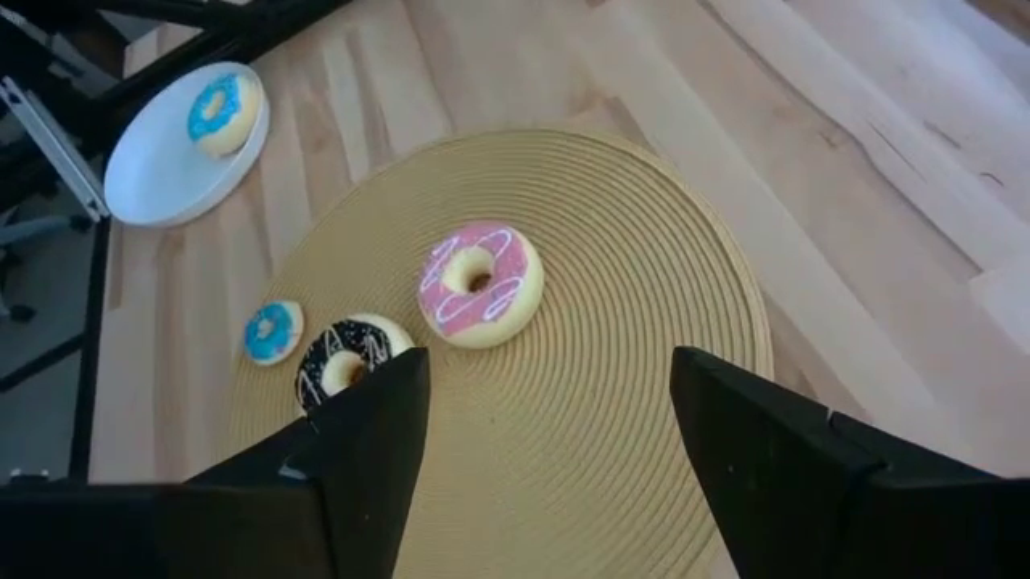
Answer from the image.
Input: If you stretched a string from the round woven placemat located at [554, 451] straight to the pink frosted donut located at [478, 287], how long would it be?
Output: roughly 11.4 centimeters
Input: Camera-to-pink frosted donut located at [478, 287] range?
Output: roughly 34.1 centimeters
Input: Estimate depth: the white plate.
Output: roughly 52.4 centimeters
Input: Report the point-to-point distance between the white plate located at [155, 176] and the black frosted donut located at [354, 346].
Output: roughly 35.7 centimeters
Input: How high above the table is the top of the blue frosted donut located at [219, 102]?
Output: roughly 3.8 centimeters
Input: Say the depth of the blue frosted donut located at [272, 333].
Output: roughly 37.8 centimeters
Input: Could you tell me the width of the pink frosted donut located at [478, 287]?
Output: roughly 7.8 centimeters
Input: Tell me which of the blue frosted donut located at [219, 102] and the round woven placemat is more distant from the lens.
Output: the blue frosted donut
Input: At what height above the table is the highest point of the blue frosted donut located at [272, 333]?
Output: roughly 1.8 centimeters
